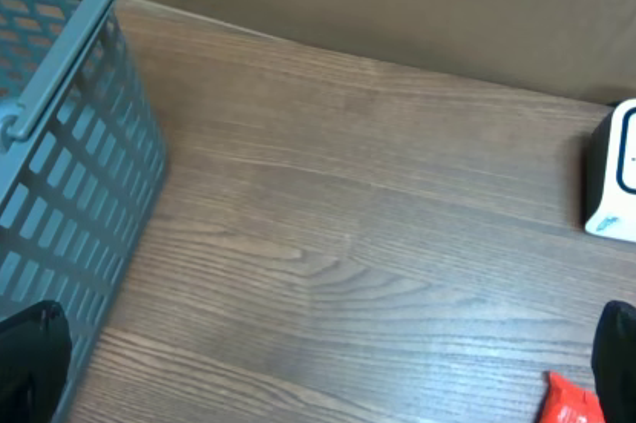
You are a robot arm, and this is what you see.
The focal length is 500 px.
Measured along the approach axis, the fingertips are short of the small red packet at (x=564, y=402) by 22.5 cm.
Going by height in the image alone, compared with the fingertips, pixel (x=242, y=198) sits higher.
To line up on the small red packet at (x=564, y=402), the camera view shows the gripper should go down.
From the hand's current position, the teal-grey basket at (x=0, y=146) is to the left.
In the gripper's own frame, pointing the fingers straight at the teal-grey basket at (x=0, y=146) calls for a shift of 18.1 cm to the left and 4.6 cm down.
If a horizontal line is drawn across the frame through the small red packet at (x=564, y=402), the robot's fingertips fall above it.
